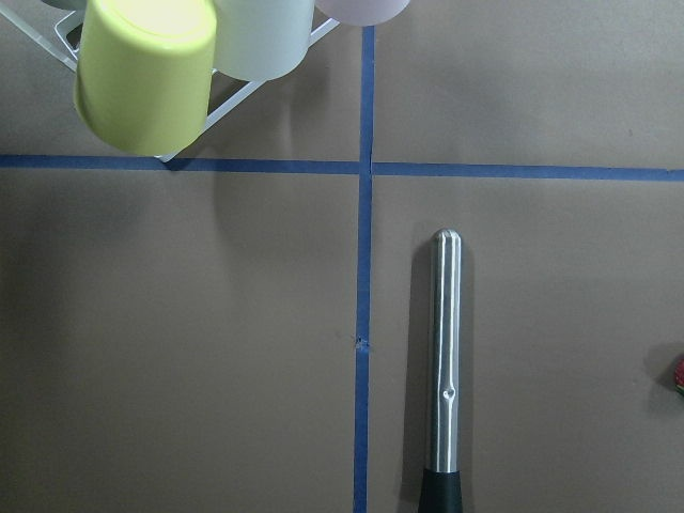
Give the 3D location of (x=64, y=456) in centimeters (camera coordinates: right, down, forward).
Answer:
(-20.6, 14.6, 36.7)

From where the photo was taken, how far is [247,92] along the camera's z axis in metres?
0.377

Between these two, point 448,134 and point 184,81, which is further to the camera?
point 448,134

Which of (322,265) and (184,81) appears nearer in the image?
(184,81)

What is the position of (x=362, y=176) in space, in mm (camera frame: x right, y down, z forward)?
(16, -63, 380)

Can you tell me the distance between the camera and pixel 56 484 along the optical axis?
36.6 centimetres

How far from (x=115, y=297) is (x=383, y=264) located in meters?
0.202

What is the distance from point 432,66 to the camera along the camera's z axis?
0.385 m

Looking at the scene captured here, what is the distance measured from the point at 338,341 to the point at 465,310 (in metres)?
0.099

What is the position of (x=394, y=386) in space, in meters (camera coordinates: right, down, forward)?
(0.039, 0.095, 0.372)

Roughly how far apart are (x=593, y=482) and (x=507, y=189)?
0.752 ft

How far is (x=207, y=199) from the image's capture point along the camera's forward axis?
1.240 feet

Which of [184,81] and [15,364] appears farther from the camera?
[15,364]

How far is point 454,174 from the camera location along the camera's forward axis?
382 mm

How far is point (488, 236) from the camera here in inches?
14.93

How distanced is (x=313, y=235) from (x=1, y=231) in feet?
0.775

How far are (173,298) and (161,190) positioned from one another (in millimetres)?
82

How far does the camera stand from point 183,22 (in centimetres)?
23.4

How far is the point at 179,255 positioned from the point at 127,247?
0.039 meters

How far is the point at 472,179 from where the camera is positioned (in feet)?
1.251

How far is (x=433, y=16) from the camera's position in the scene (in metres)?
0.387
